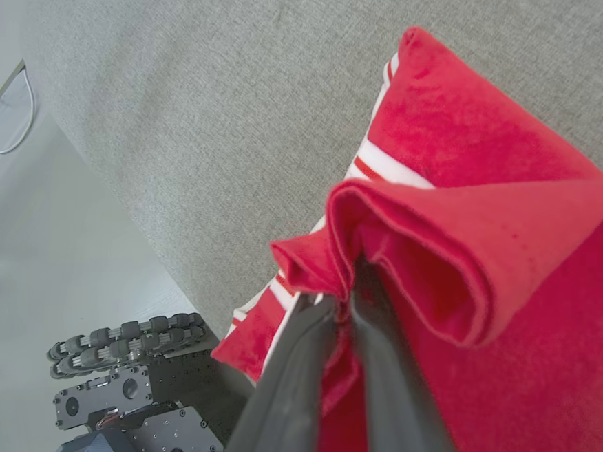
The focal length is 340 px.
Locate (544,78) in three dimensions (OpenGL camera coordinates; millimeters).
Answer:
(100, 62, -131)

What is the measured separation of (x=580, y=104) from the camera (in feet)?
0.40

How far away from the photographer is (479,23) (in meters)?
0.15

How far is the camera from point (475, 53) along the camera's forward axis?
0.477ft

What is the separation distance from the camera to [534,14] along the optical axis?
13.9 centimetres

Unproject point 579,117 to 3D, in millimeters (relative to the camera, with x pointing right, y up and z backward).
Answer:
(109, 44, -121)

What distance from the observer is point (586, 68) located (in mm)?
123

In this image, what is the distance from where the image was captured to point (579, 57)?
12.6 cm

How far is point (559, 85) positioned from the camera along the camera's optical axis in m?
0.13

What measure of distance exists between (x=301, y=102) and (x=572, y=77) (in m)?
0.12

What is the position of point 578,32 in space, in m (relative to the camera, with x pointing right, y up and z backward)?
(0.114, 0.081, -0.128)

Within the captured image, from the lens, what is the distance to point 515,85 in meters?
0.14

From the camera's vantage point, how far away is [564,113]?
12.4cm
